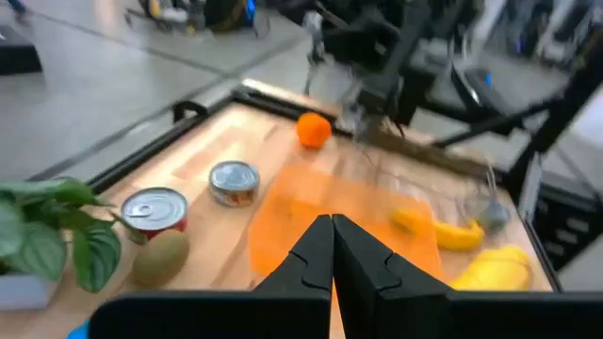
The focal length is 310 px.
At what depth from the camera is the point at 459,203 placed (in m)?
0.640

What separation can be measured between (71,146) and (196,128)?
5.239 ft

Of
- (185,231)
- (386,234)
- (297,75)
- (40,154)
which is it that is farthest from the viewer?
(297,75)

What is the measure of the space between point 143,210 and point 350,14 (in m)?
0.389

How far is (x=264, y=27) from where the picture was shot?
479.0 cm

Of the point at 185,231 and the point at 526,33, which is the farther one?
the point at 526,33

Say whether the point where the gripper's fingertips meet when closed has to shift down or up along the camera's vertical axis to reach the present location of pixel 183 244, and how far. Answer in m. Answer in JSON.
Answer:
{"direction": "down", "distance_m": 0.071}

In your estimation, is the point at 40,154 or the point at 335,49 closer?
the point at 335,49

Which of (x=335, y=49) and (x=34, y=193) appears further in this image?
(x=335, y=49)

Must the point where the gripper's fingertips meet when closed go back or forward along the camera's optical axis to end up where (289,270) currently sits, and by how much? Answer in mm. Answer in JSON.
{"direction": "back", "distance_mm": 44}

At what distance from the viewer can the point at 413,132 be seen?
2.764 feet

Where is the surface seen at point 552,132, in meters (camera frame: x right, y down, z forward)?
(0.521, -0.084, 0.634)

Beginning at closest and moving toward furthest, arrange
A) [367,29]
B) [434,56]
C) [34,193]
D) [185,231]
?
[34,193]
[367,29]
[185,231]
[434,56]

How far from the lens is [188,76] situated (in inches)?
113.47

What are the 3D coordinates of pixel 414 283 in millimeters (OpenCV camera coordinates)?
(22, 22, 60)

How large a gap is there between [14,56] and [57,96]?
0.464 meters

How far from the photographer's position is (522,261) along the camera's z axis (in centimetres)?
44.1

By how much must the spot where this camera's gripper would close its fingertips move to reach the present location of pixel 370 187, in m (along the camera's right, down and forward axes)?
(0.103, 0.007, 0.409)

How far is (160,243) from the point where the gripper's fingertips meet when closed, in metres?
0.320

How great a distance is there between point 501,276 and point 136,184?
22.10 inches

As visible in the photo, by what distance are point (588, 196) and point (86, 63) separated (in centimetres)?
339.9

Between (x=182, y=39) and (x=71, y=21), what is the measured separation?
45.33 inches

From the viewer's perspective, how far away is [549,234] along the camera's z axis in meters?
0.746

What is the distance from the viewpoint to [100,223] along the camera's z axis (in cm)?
31.2

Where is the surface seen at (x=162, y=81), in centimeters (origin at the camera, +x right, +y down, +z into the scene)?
(-125.8, -80.8, 269.7)

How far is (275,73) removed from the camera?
11.046 feet

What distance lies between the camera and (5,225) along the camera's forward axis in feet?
0.815
